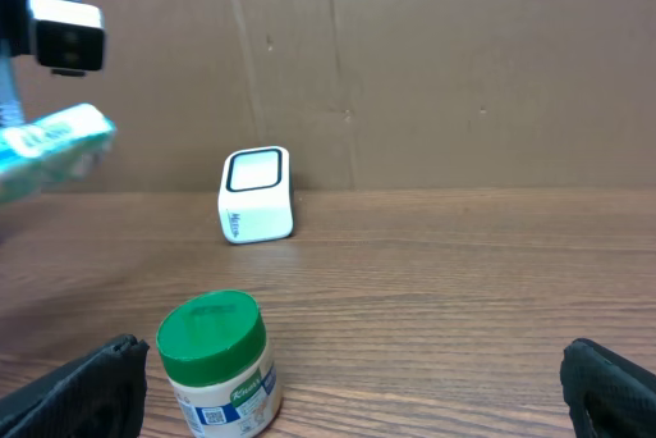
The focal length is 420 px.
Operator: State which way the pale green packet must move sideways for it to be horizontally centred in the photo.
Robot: right
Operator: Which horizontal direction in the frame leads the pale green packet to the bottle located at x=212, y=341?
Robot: right
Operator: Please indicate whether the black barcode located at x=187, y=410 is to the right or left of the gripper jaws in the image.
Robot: left
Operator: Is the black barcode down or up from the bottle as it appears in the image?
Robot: down
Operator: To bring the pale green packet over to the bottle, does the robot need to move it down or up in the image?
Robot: down
